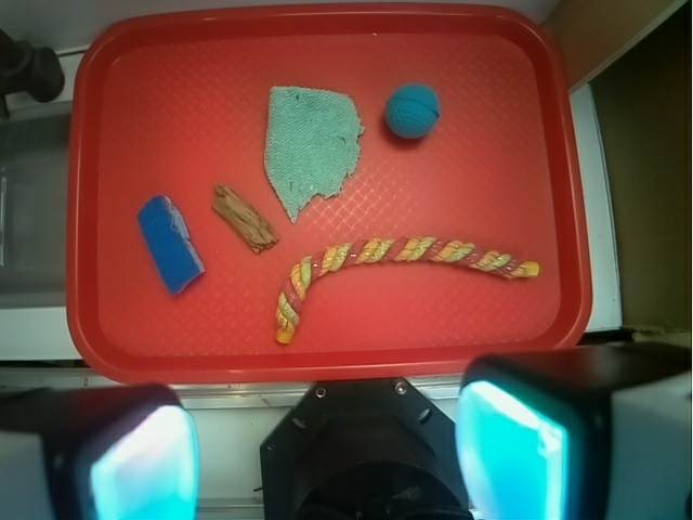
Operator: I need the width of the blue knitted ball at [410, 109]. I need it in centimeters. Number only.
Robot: 3.9
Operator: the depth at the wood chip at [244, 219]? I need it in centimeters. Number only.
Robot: 26.3
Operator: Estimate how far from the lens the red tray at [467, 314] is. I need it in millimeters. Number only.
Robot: 270
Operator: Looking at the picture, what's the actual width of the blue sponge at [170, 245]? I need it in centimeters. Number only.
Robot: 3.0
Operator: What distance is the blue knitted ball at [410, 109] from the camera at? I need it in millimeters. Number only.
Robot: 253
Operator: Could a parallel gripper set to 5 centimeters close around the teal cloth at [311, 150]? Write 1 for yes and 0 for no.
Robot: 0
